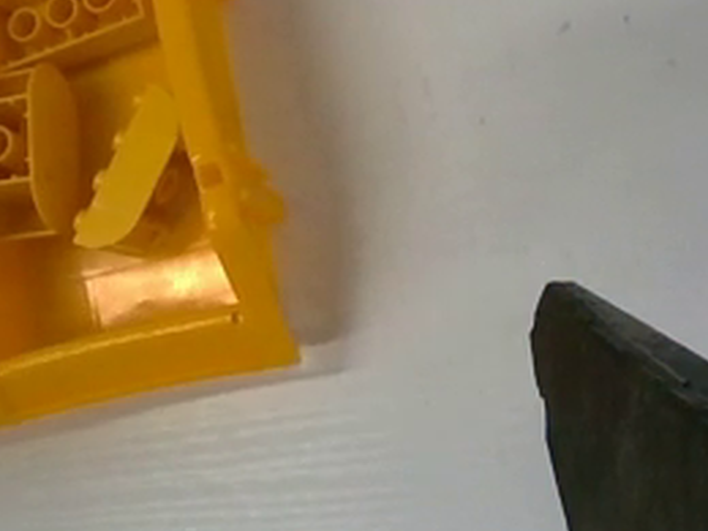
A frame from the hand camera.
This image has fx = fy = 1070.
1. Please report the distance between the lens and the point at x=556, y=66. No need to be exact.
Depth: 37 centimeters.
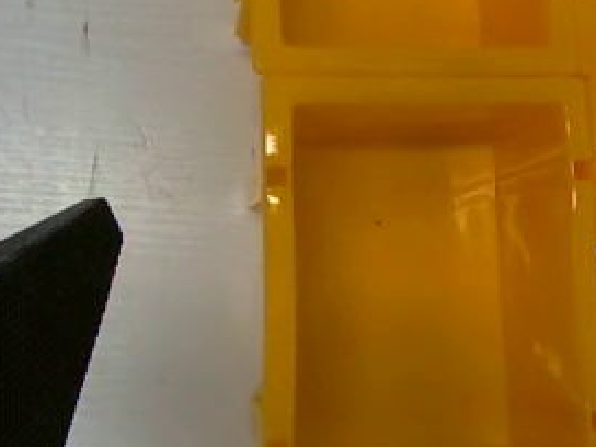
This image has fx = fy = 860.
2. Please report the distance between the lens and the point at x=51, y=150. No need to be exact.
Depth: 36 centimeters.
